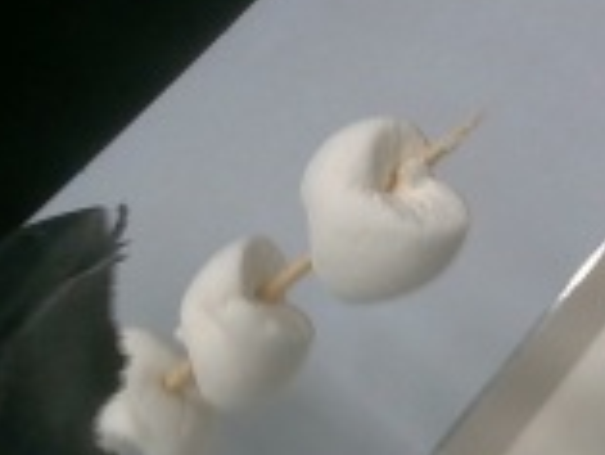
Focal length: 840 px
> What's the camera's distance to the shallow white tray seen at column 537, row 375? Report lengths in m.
0.250 metres.
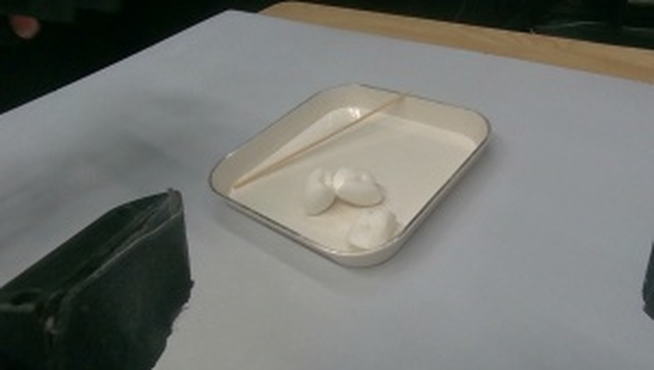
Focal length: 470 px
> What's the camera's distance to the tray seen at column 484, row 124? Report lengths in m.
0.304 metres.
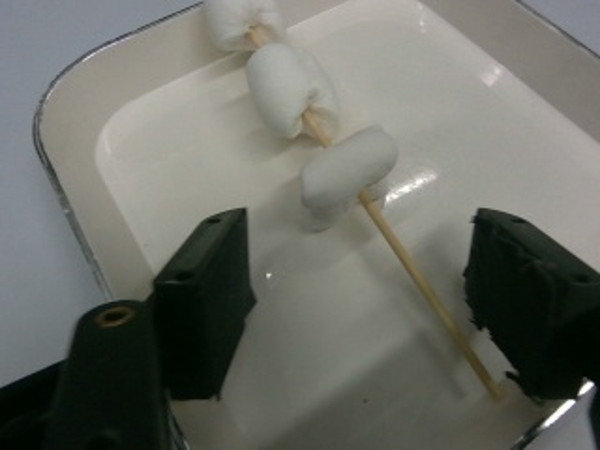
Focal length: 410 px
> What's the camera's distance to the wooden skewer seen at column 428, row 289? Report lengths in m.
0.099 metres.
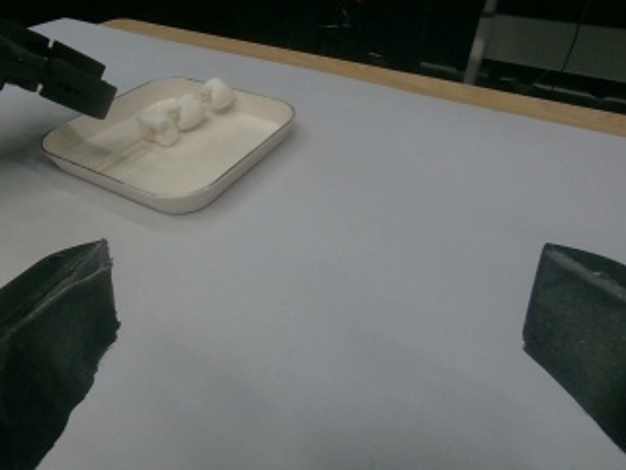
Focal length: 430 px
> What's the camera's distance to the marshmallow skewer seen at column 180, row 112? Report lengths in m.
0.337 metres.
